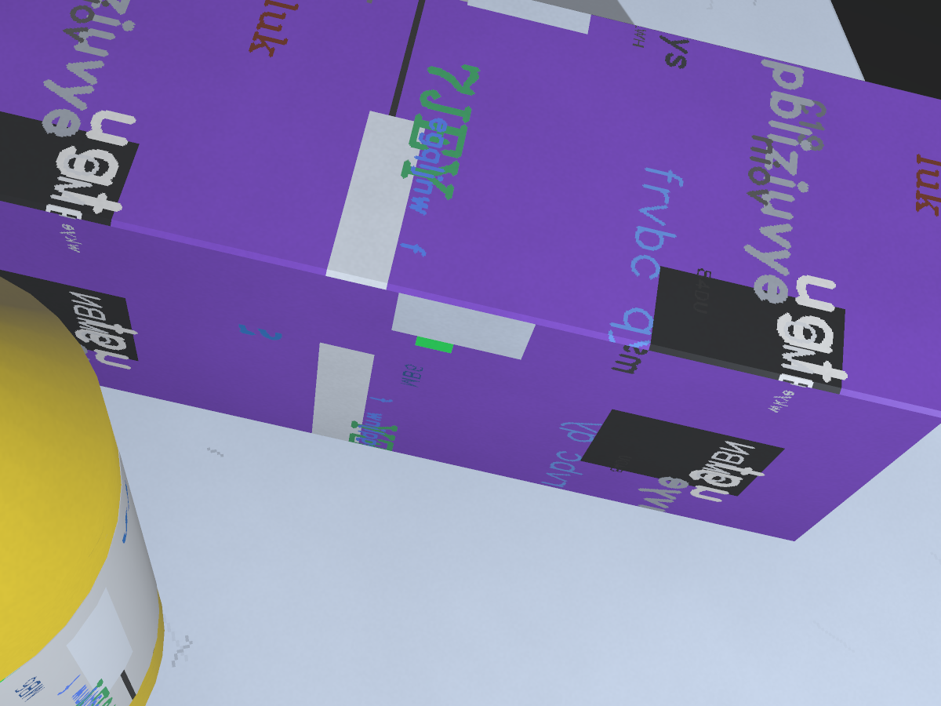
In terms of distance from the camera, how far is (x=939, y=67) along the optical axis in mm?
1618

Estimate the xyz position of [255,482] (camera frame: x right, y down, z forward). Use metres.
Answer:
(-0.044, 0.026, 0.258)

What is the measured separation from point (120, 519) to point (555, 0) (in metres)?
0.20

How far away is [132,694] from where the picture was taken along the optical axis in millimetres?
219

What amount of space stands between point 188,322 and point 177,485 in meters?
0.04

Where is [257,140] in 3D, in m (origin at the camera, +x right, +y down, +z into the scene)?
(-0.036, -0.036, 0.212)

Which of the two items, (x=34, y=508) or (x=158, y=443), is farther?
(x=158, y=443)

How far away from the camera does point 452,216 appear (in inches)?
8.30

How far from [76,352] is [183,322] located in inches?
2.68

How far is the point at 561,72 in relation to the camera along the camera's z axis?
22.8 centimetres

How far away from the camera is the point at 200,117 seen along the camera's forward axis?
212 mm

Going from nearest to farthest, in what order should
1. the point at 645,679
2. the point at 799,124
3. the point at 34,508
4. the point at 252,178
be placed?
the point at 34,508 < the point at 252,178 < the point at 799,124 < the point at 645,679

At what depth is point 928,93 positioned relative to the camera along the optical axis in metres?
1.59

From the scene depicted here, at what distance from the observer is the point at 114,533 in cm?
16.6

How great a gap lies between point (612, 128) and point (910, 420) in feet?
0.23

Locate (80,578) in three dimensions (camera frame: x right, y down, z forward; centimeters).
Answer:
(-4.8, 2.8, 15.6)

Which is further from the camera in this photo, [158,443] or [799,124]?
[158,443]

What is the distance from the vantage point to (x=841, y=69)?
330mm

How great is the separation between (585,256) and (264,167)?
0.182 ft

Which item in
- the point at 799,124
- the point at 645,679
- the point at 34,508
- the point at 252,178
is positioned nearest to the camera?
the point at 34,508

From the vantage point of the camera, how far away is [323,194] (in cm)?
20.9

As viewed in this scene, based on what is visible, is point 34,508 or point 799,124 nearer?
point 34,508

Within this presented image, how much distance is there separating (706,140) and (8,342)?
13.0 cm
